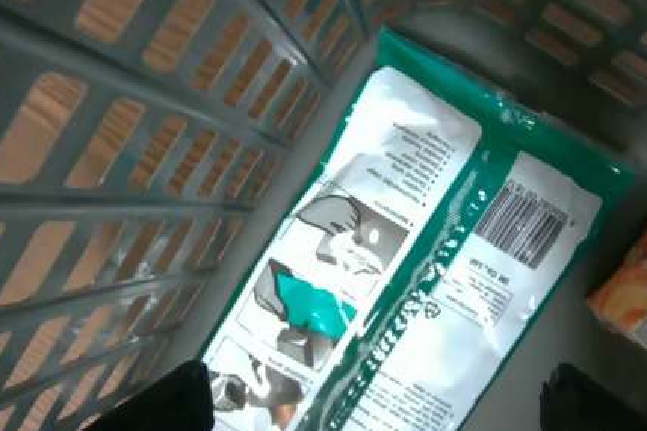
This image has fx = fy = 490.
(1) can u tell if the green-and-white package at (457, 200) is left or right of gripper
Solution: right
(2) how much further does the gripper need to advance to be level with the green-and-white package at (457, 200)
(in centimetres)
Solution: 14.4
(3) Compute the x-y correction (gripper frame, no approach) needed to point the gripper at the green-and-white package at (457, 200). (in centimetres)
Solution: right 4.1 and down 2.4
